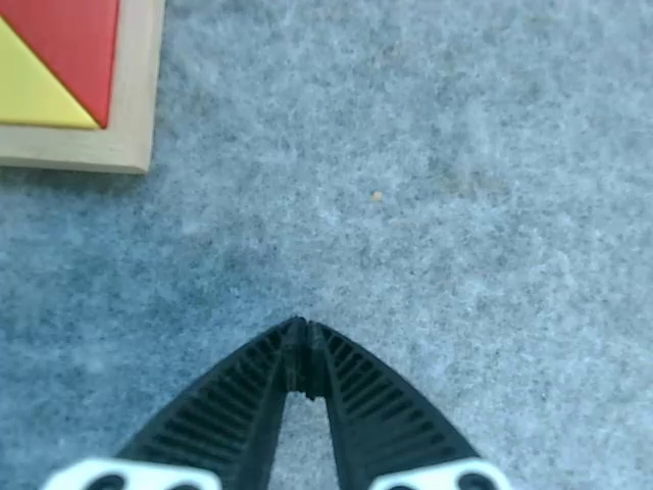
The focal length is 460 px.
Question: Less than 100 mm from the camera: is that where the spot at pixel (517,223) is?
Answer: nope

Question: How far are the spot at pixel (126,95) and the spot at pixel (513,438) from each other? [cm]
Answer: About 14.5 cm, straight-line.

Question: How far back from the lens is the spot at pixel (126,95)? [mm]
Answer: Approximately 124 mm.

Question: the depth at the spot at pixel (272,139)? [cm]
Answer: Its depth is about 13.7 cm.

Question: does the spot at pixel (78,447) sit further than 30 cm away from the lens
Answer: nope

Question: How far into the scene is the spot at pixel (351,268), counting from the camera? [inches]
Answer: Somewhere near 5.3 in.

